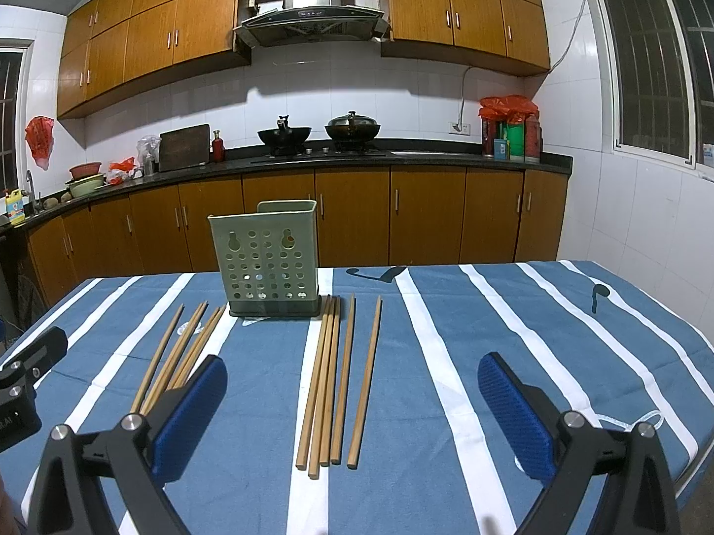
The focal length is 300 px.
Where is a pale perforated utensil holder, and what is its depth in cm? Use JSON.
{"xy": [267, 251], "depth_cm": 36.0}
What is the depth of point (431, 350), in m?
0.331
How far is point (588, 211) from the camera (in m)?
1.369
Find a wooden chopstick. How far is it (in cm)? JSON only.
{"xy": [354, 451], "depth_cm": 21.0}
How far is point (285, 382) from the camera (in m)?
0.287
